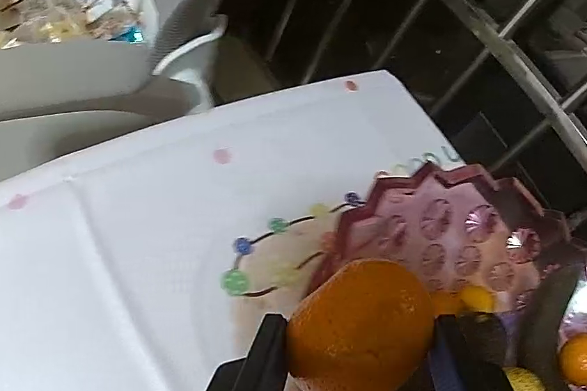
grip width for the orange seen at (361, 332) (m) = 0.043
the orange seen at (361, 332) observed depth (m) = 0.103
